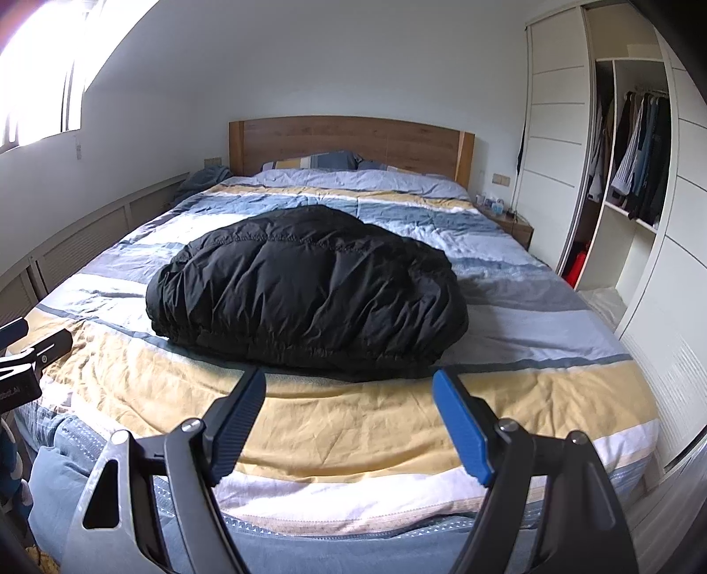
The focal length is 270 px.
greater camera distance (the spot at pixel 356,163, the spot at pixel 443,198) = spot at pixel 356,163
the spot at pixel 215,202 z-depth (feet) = 4.0
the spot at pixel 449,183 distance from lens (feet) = 5.2
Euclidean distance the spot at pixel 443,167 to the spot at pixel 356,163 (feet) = 2.2
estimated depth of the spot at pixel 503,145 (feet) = 5.5
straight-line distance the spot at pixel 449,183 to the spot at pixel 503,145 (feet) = 2.5
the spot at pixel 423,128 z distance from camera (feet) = 5.4
